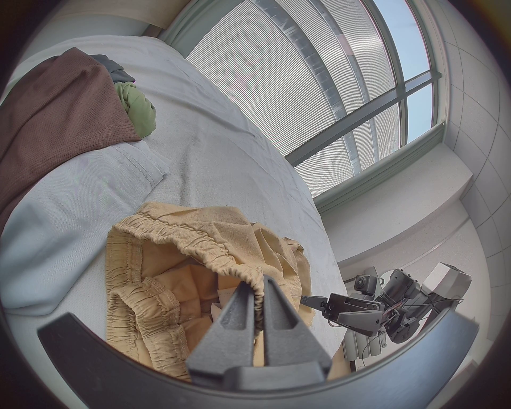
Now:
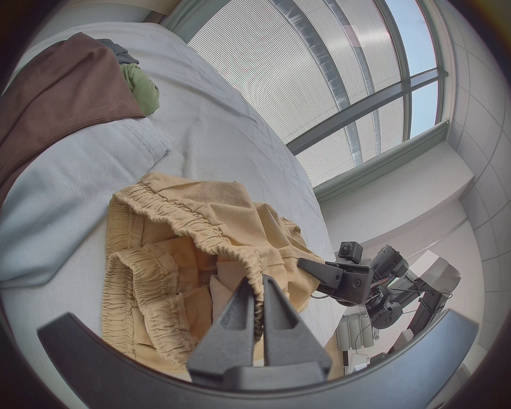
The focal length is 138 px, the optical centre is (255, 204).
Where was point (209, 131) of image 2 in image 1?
[208, 150]
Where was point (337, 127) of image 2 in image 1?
[335, 138]
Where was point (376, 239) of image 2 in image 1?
[380, 246]
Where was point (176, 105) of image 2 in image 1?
[173, 124]
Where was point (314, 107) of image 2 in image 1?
[311, 118]
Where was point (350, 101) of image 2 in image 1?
[347, 110]
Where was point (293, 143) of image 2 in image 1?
[292, 155]
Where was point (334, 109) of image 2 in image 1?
[330, 118]
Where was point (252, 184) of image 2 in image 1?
[253, 202]
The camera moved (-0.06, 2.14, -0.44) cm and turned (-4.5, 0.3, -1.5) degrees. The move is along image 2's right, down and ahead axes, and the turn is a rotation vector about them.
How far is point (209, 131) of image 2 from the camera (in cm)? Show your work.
Match in image 1: (208, 150)
Lens distortion: too large to triangulate
Depth ≈ 32.1 cm
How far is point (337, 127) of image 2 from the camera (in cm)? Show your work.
Match in image 1: (335, 138)
Lens distortion: too large to triangulate
Depth ≈ 115.9 cm
